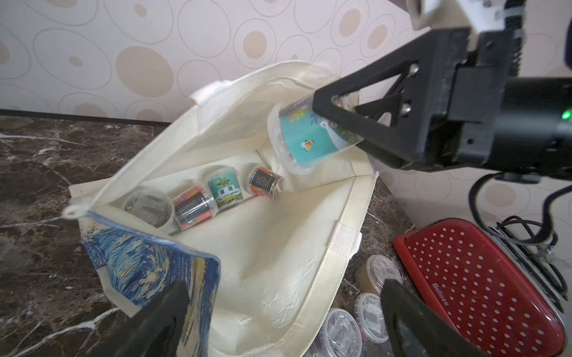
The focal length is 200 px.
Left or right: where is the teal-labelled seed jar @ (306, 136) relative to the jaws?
right
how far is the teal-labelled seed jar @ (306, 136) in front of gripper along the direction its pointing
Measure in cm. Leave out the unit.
9.9
